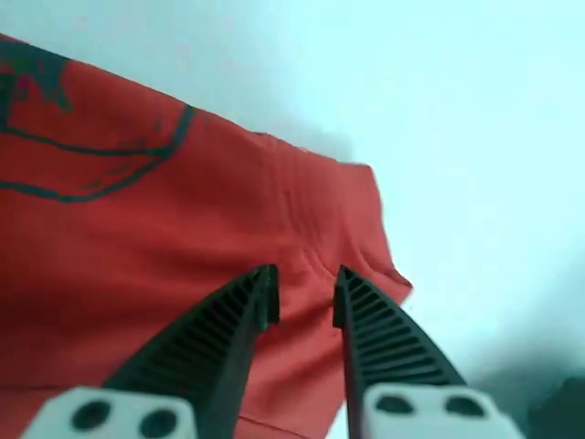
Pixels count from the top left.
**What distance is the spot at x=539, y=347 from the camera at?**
186 mm

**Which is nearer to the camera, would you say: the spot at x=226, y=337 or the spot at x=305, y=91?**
the spot at x=226, y=337

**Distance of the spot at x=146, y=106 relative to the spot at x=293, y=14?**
62 mm

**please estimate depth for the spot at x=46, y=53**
140 mm

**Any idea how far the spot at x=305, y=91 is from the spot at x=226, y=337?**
96 mm

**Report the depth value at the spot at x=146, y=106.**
142 mm

